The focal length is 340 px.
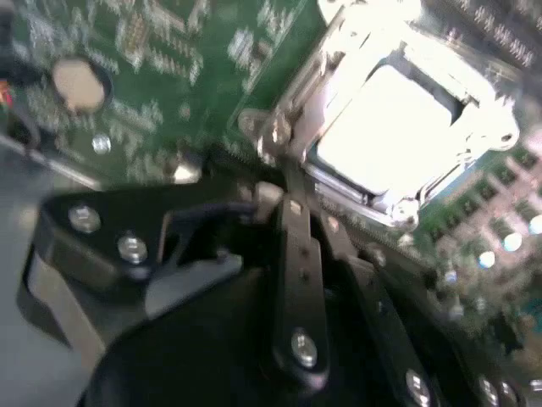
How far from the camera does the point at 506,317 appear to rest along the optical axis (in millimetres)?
205

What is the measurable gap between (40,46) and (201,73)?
65mm

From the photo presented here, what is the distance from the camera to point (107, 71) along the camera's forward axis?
13.6 centimetres

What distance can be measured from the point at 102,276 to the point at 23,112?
0.348ft

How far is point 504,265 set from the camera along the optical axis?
0.603 ft

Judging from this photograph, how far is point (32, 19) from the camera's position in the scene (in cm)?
12.6

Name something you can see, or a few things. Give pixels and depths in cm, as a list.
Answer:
- cpu cover [479, 114]: 13.2 cm

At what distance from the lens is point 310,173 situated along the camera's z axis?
0.498 ft

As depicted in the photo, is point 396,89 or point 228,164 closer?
point 396,89

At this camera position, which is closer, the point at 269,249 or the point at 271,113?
the point at 269,249

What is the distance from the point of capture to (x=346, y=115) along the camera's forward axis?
13.3 centimetres

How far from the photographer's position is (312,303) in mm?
75

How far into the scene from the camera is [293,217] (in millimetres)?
109

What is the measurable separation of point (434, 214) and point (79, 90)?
170mm

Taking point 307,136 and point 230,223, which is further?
point 307,136

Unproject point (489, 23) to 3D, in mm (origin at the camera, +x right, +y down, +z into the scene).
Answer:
(77, -63, 117)

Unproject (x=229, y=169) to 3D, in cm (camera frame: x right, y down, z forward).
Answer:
(-1.7, -1.4, 14.8)
